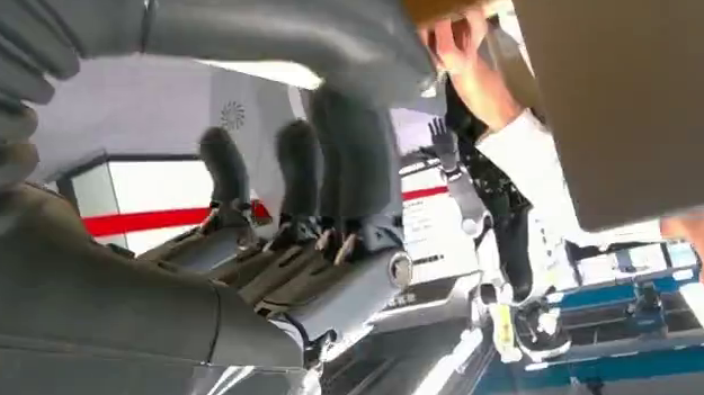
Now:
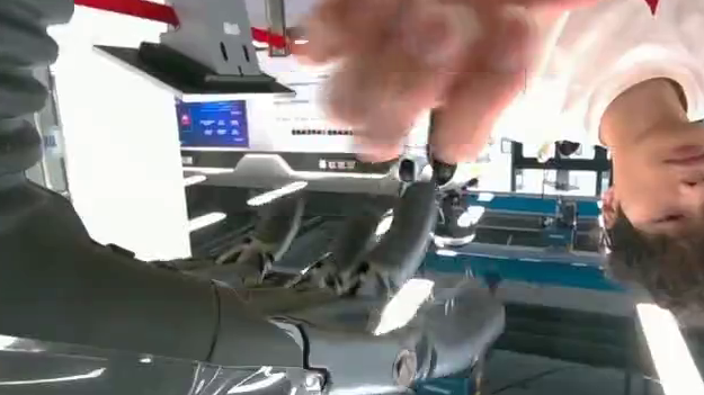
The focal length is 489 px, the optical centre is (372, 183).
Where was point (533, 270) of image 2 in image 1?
[633, 364]
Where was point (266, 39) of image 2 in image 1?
hidden
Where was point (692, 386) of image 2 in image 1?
out of view
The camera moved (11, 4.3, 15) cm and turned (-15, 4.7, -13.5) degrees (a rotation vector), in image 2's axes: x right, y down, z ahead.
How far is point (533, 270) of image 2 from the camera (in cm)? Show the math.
Match in image 1: (633, 364)
Lens distortion: small
With the camera's turn undone = (633, 364) rotated by (15, -4.7, 13.5) degrees = (538, 270)
Disparity in x = 538 − 533 = 5 px, too small to triangulate
Estimated depth ≈ 421.0 cm
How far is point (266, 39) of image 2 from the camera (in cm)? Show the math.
Match in image 1: hidden, so can't triangulate
Estimated depth ≈ 185.3 cm
